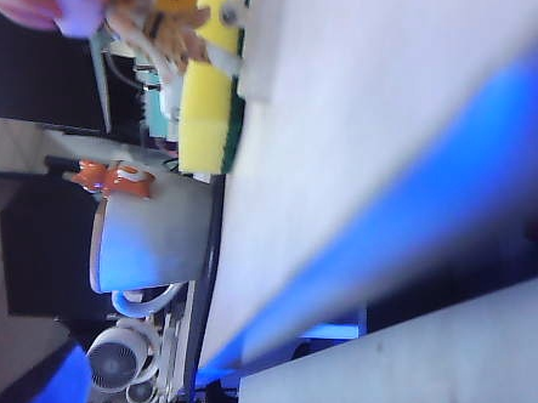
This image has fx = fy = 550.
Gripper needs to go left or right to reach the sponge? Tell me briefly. Pretty sure it's left.
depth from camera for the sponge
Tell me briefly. Close to 285 millimeters.
